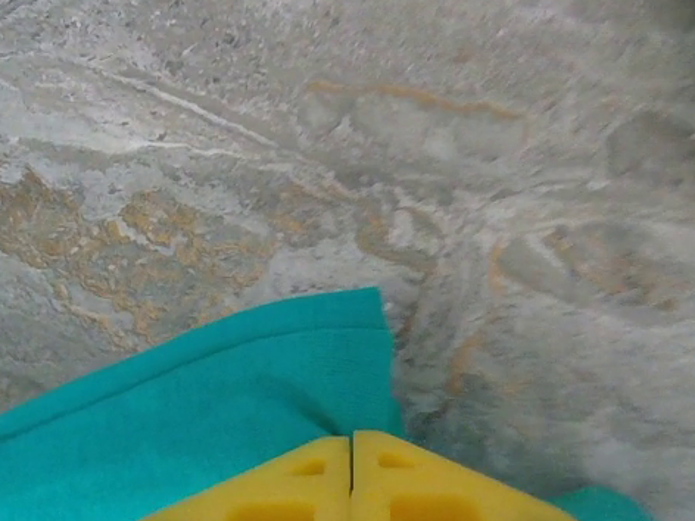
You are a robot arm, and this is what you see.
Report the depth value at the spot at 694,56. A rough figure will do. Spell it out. One hundred sixty-eight millimetres.
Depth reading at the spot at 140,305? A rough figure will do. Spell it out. One hundred seventy-seven millimetres.
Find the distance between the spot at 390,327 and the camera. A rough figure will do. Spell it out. One hundred seventy millimetres.
